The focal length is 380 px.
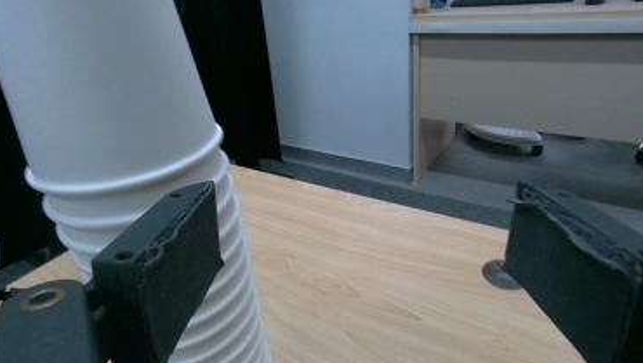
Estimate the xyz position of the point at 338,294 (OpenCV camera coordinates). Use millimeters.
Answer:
(19, 127, 425)

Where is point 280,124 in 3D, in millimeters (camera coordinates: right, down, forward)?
(-224, -318, 2092)

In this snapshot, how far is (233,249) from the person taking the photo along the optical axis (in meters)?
0.207

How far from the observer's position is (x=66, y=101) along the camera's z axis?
0.471 feet

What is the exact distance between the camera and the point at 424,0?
1.411 metres

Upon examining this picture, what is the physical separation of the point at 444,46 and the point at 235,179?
1.079 metres

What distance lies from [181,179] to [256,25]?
57.97 inches

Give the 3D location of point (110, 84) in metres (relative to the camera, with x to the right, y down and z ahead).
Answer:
(-0.081, -0.037, 0.145)

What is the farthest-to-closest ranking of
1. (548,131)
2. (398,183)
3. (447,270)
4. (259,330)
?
(398,183), (548,131), (447,270), (259,330)

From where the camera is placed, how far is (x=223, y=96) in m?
1.619

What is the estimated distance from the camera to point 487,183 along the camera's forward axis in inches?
65.52

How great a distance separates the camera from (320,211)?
0.577 m

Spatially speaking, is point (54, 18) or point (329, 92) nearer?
point (54, 18)

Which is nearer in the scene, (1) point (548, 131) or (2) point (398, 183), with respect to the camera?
(1) point (548, 131)

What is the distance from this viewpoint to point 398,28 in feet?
4.820

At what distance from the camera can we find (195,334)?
0.200 metres

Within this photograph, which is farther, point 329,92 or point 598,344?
point 329,92

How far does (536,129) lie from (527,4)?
1.571 feet

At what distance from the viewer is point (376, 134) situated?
1.765m

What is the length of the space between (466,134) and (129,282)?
88.23 inches

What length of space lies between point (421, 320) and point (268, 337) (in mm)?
156

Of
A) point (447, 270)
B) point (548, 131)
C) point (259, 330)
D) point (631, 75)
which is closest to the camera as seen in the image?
point (259, 330)

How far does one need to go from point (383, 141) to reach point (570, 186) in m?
0.816
